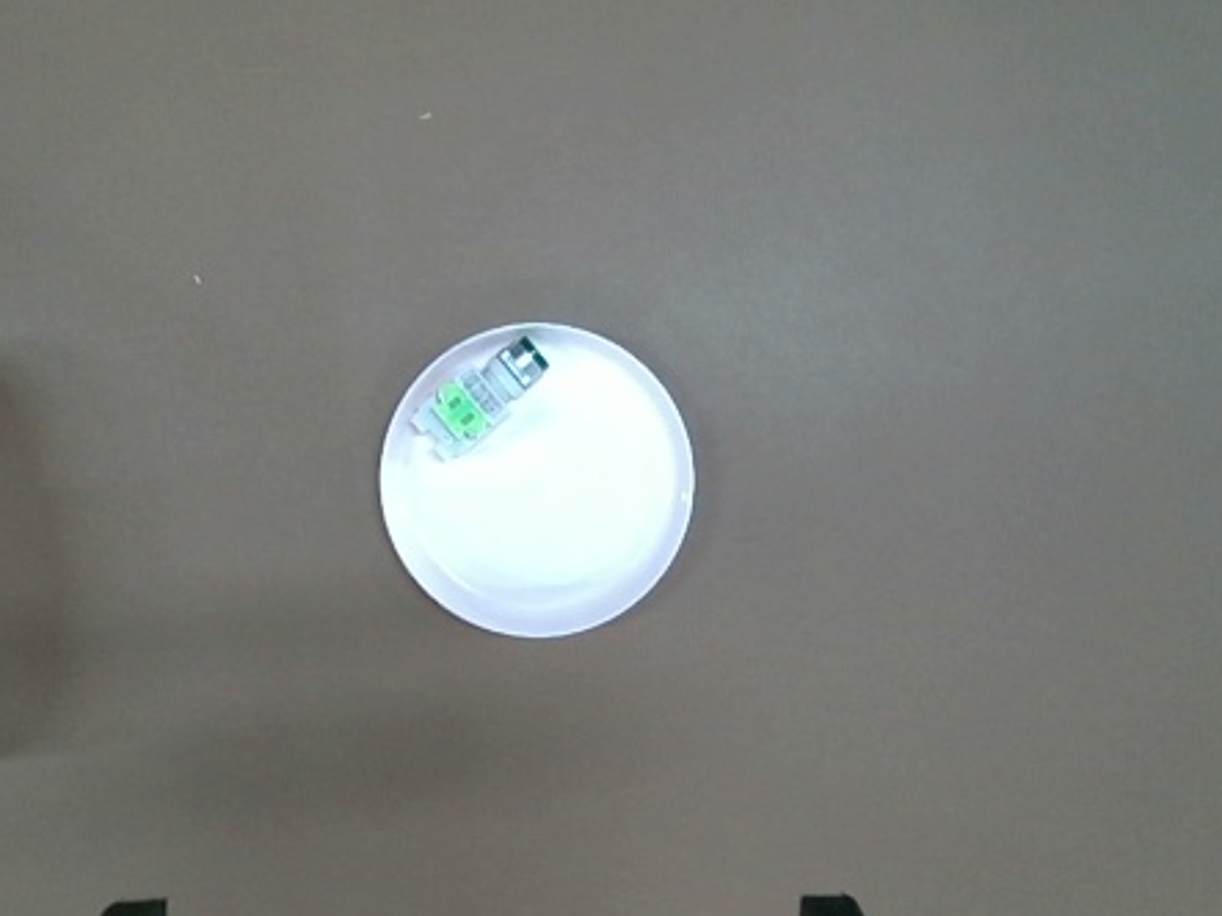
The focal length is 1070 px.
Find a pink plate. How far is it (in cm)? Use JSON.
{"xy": [577, 536], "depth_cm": 64.4}
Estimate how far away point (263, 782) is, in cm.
66.6
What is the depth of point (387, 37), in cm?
62.8
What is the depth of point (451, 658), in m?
0.658
